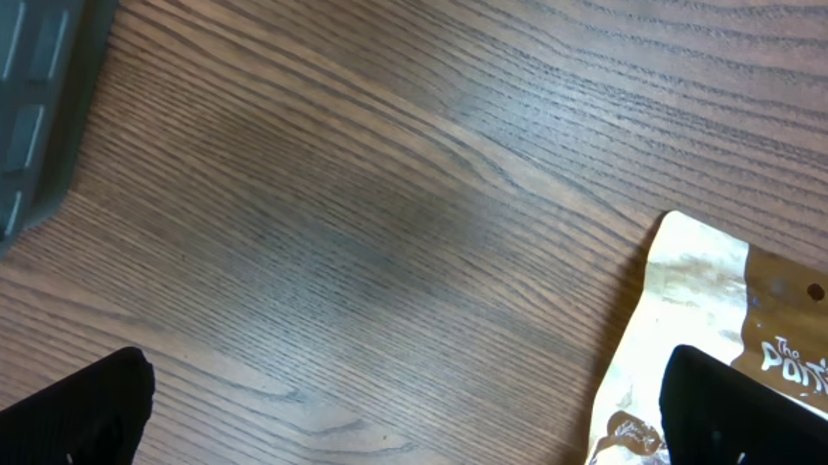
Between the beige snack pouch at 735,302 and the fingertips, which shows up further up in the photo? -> The beige snack pouch at 735,302 is further up in the photo.
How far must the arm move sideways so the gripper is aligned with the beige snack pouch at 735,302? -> About 169 millimetres right, I think.
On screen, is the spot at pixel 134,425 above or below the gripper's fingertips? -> The spot at pixel 134,425 appears below the gripper's fingertips in the picture.
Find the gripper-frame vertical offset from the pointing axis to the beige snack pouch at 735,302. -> Move 65 millimetres down.
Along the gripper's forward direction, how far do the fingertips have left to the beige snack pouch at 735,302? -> Around 110 millimetres to go.
